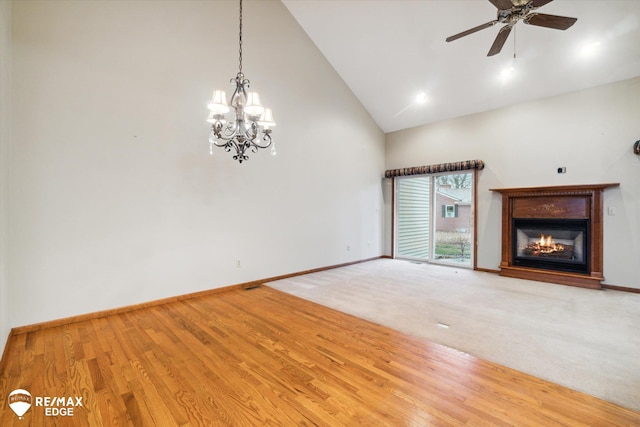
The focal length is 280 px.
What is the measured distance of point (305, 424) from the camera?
168cm

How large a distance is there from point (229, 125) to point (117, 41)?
1810 mm

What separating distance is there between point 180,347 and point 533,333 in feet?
11.7

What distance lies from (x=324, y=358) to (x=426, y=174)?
546 centimetres

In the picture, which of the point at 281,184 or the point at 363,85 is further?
the point at 363,85

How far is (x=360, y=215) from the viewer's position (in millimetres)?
6906

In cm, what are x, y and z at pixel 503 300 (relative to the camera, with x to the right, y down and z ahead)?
(264, 125, 400)

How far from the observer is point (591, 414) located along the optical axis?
1.76 meters

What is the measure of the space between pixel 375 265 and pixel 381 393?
15.2 feet

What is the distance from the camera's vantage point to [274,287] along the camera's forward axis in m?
4.70

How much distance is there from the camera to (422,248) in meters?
7.03

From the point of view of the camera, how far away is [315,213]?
19.2 ft

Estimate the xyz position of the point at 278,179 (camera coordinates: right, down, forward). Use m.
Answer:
(-0.77, -0.63, 5.20)

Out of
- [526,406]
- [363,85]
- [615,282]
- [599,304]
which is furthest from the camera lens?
[363,85]

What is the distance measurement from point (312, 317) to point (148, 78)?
3783 mm

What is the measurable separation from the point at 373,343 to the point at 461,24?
4858 millimetres

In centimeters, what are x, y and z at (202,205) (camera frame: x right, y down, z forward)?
(-178, -12, 423)

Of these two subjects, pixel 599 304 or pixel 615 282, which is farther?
pixel 615 282

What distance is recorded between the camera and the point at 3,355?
95.7 inches

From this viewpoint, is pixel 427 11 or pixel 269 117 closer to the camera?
pixel 269 117

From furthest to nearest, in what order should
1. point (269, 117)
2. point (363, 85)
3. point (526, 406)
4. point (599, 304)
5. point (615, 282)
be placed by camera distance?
point (363, 85)
point (615, 282)
point (599, 304)
point (269, 117)
point (526, 406)

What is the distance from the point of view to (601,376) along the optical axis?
7.13 feet

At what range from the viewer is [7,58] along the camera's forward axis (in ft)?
9.02
